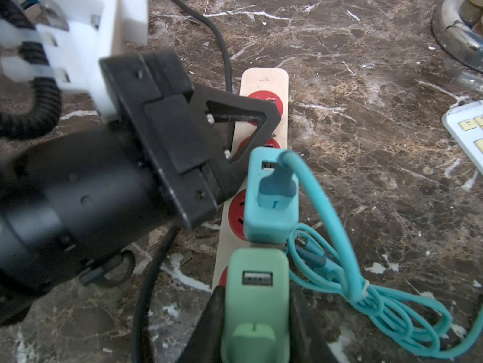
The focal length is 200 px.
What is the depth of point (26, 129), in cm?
8.3
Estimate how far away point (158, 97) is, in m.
0.074
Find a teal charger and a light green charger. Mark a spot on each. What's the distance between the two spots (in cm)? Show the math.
Teal charger: at (270, 209), depth ~ 9.0 cm
Light green charger: at (252, 271), depth ~ 8.0 cm
Offset in the image plane ~ 2.3 cm
Depth offset = 9.0 - 8.0 = 1.0 cm
Distance = sqrt(offset in the image plane**2 + depth offset**2) = sqrt(2.3**2 + 1.0**2) = 2.5 cm
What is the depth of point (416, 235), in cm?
15.9
